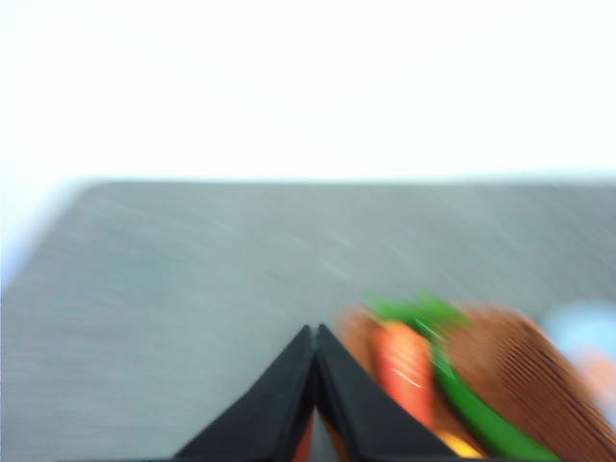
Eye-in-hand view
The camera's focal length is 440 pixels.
Q1. Guess how far the spot at pixel x=205, y=282 is from the lens. Give it in m.
A1. 0.556 m

Q2. depth of the spot at pixel x=478, y=170
Give it in m.
A2. 0.872 m

Q3. From the camera, how far is the spot at pixel x=451, y=249 in m?
A3. 0.643 m

Q4. What's the distance from my viewpoint to the spot at pixel x=538, y=67 in m?
A4. 0.765 m

